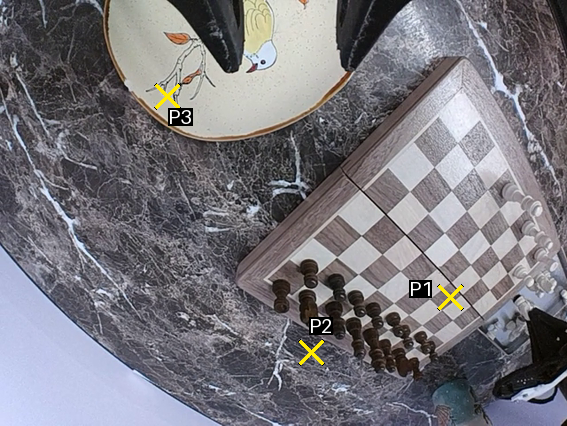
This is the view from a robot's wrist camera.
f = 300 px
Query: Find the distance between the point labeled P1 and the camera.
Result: ~30.0 centimeters
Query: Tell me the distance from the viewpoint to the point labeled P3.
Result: ~21.0 centimeters
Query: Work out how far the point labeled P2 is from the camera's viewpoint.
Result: ~36.5 centimeters
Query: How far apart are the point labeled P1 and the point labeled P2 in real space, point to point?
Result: ~18.6 centimeters
